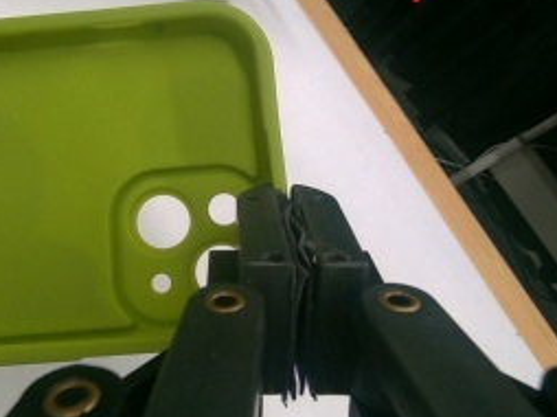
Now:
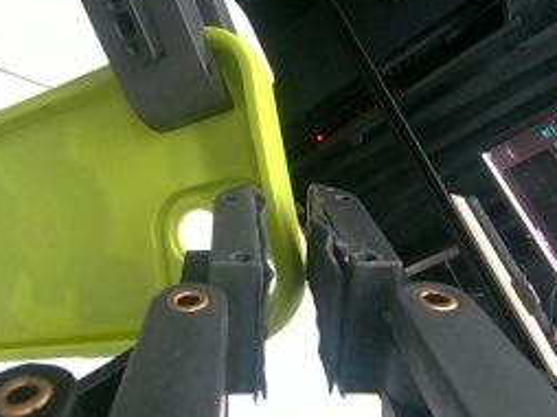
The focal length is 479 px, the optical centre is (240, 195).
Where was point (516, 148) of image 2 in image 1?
out of view
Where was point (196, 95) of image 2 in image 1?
moved
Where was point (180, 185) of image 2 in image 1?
moved
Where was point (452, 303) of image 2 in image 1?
on the gripper
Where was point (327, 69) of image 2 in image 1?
out of view
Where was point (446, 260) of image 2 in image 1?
out of view
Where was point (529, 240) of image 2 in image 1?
out of view
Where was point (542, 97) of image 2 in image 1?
out of view
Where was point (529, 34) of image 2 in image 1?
out of view
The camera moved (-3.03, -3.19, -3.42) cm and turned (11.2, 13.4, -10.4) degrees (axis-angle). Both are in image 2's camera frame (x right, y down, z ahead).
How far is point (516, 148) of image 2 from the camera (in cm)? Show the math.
Match in image 1: out of view, so can't triangulate
Depth by eye ≈ 153.4 cm
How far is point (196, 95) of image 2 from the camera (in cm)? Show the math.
Match in image 1: it moved, so can't triangulate
Depth by eye ≈ 11.2 cm
